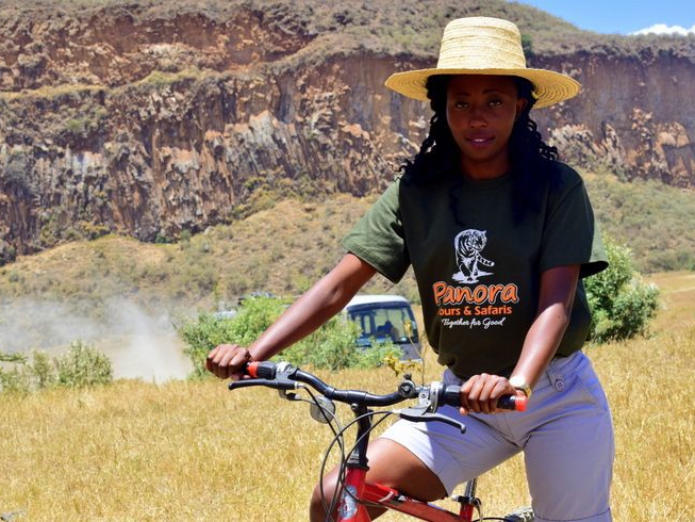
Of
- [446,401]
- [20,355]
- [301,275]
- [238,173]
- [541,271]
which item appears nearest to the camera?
[446,401]

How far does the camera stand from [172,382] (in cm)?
1385

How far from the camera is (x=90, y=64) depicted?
67.4m

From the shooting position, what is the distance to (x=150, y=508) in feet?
19.2

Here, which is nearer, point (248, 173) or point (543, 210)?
point (543, 210)

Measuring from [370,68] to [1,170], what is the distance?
2744cm

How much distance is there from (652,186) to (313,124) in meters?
27.9

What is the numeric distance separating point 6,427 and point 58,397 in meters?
2.39

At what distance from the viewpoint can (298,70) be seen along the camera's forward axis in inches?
2652

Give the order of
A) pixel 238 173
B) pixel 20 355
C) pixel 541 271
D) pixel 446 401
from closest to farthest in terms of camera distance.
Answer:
pixel 446 401
pixel 541 271
pixel 20 355
pixel 238 173

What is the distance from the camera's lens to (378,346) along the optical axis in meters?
18.3

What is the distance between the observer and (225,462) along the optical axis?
679 centimetres

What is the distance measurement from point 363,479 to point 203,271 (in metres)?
56.5

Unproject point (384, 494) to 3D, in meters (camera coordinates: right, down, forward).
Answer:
(0.11, 0.72, 2.84)

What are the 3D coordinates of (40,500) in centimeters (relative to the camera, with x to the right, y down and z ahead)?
(-211, 164, 628)

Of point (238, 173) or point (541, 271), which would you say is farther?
point (238, 173)

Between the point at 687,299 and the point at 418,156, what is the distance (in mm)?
39734

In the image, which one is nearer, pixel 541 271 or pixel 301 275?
pixel 541 271

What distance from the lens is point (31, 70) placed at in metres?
66.0

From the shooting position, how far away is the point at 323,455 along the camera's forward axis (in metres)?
6.71

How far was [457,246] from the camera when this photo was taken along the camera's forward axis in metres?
2.94

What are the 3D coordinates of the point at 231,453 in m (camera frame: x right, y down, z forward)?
(-0.90, 1.49, 7.11)

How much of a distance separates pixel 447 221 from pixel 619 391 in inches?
210
